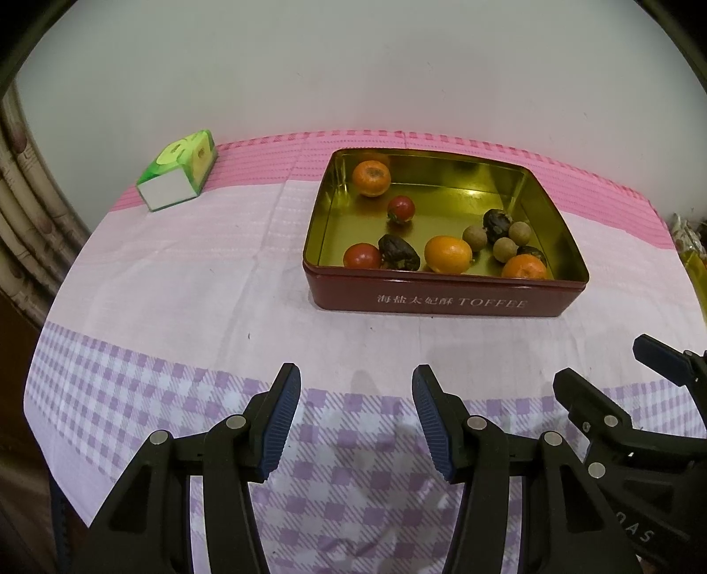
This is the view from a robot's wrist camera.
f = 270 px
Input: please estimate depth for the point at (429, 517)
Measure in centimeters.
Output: 13
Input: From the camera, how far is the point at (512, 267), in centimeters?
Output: 19
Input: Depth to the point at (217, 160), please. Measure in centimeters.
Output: 39
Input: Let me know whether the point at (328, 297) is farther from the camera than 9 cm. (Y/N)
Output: Y
